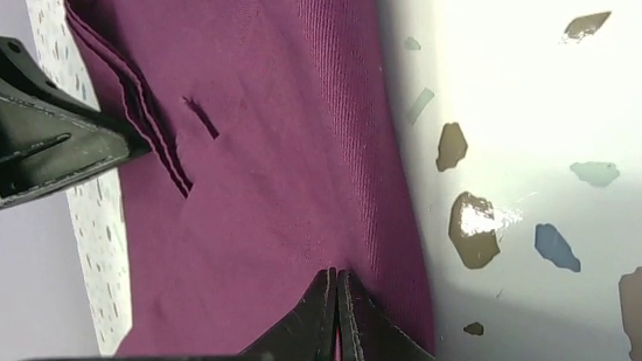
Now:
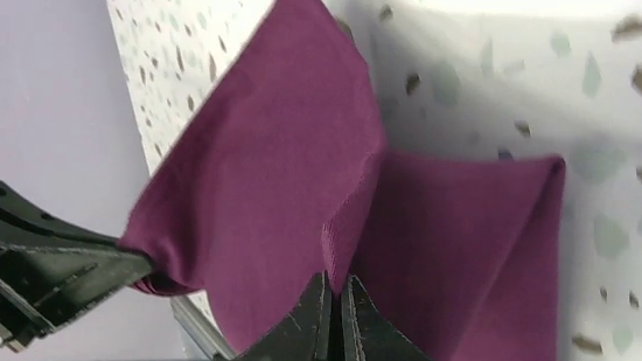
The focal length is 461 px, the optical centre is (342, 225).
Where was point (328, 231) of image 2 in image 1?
moved
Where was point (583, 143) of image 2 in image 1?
out of view
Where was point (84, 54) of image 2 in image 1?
hidden
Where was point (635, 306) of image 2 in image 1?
out of view
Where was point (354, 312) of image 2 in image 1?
on the gripper
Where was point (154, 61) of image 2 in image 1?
hidden
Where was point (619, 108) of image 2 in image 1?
out of view
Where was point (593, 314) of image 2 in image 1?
out of view
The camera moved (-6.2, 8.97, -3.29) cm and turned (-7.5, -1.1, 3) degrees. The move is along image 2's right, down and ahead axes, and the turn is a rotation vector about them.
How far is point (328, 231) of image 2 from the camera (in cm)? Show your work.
Same point in image 1: it moved, so can't triangulate
Depth by eye ~ 14.6 cm
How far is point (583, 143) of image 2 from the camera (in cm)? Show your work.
Same point in image 1: out of view, so can't triangulate
Depth by eye ~ 18.4 cm
